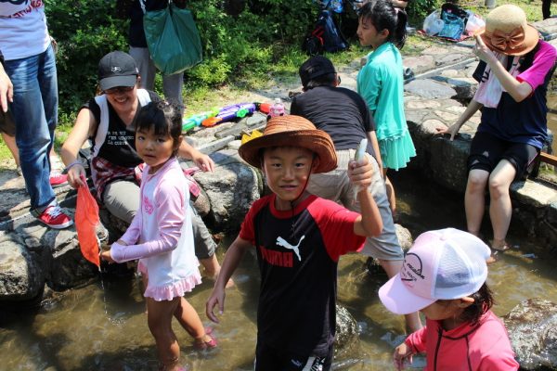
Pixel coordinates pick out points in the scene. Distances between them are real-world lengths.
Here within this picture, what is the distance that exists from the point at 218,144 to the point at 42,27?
1.79m

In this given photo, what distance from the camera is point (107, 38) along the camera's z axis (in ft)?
19.1

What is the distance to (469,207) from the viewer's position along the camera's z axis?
436 centimetres

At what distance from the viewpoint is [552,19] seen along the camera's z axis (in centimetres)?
905

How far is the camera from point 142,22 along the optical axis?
4.95m

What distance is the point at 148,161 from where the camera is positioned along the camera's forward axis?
290 cm

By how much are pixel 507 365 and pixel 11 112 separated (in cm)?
337

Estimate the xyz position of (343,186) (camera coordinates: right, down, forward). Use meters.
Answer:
(0.40, 0.01, 3.51)

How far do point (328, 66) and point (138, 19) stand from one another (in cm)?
213

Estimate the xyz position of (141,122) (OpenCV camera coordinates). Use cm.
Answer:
(-69, -32, 288)

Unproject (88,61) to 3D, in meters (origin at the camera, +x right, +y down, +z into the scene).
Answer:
(-1.98, -1.29, 5.93)

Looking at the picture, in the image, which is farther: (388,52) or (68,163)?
(388,52)

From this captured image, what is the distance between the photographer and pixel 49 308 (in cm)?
392

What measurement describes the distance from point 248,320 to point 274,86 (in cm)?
347

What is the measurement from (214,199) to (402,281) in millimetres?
2601

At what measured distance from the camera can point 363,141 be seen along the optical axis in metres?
2.01

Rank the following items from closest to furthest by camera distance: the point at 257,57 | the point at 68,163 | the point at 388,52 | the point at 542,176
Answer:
the point at 68,163 < the point at 388,52 < the point at 542,176 < the point at 257,57

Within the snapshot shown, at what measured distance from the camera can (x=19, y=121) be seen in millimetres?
3715

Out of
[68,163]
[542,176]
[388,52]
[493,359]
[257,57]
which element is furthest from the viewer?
[257,57]

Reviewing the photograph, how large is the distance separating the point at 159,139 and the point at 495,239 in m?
2.80

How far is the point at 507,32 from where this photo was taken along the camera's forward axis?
4.09m

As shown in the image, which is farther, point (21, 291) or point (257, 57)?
point (257, 57)

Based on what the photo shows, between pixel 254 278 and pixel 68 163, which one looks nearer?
pixel 68 163
